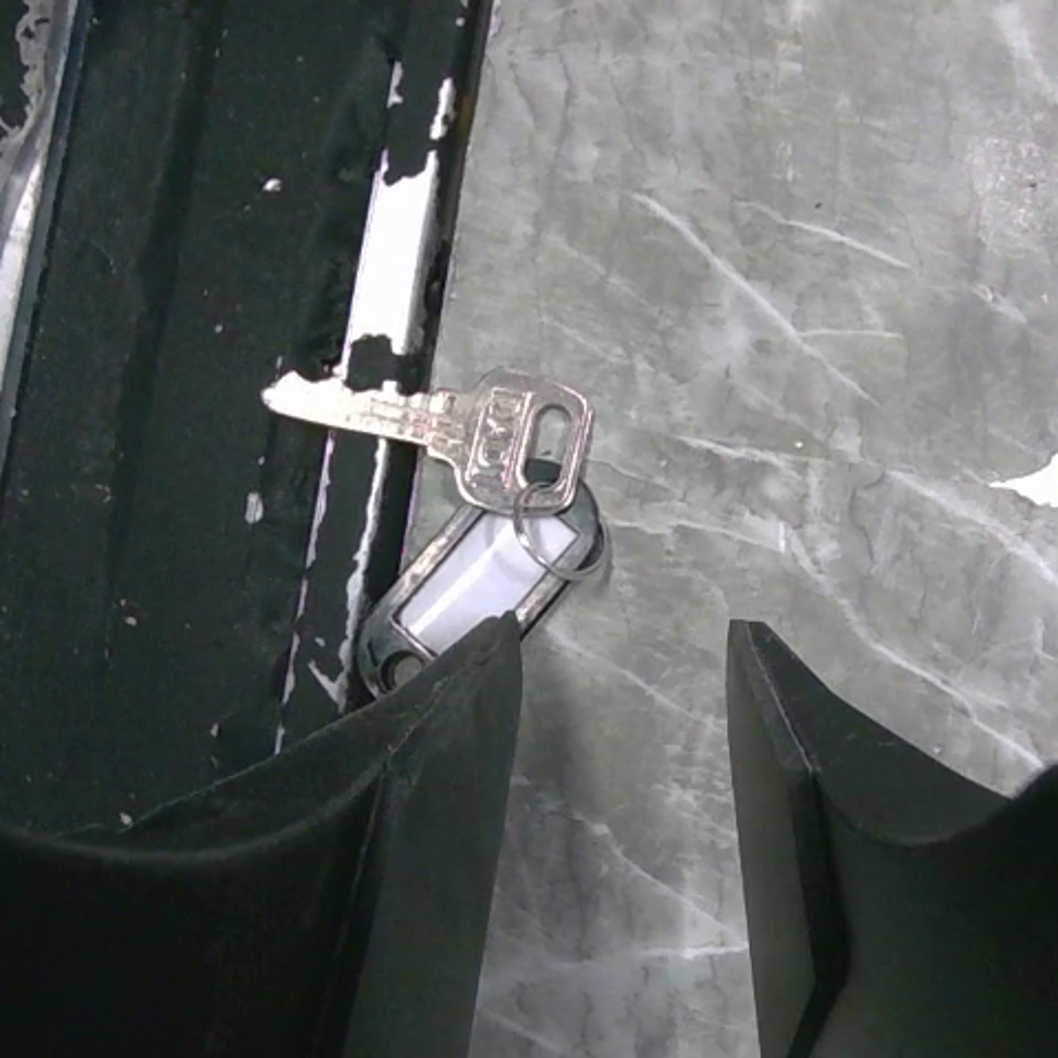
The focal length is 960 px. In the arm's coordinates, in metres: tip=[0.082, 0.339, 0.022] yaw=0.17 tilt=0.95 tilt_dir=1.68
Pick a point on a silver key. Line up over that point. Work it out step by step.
Silver key: at (477, 428)
Going straight down, the gripper lands at: (620, 640)
Gap right in the image ~ -0.024 m
Gap up in the image ~ 0.036 m
Image right, in the arm's axes = (cos(yaw), sin(yaw)) = (cos(0.17), sin(0.17)) = (0.986, 0.169)
Image up, in the arm's axes = (-sin(yaw), cos(yaw)) = (-0.169, 0.986)
Move = gap right * image right + gap up * image up = -0.024 * (0.986, 0.169) + 0.036 * (-0.169, 0.986) = (-0.030, 0.031) m
New position = tip + move = (0.082, 0.339) + (-0.030, 0.031) = (0.052, 0.370) m
Distance to move = sqrt((-0.030)**2 + 0.031**2) = 0.043 m
Lined up before the move (within 0.02 m)? 0.043 >= 0.02, so no
